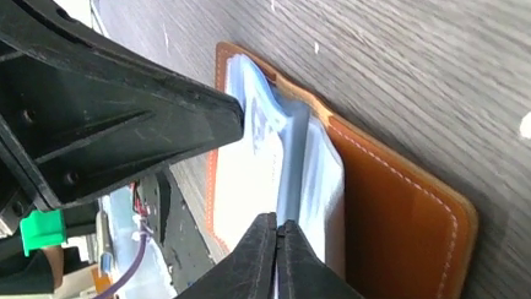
* **the brown card holder at pixel (411, 229) distance (gripper tips):** 4.5 cm.
